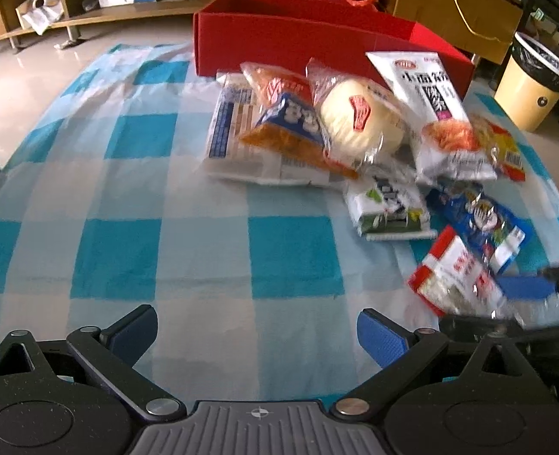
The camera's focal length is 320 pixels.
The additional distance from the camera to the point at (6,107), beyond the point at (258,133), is 49 centimeters.
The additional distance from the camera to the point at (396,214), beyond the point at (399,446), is 16 centimeters.
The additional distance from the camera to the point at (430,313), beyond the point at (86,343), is 11 centimeters.
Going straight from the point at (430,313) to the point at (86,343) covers 19 centimeters.
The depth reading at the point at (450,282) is 18 centimeters.
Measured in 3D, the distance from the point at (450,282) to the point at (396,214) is 6 centimeters.
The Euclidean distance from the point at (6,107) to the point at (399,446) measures 116 centimeters.
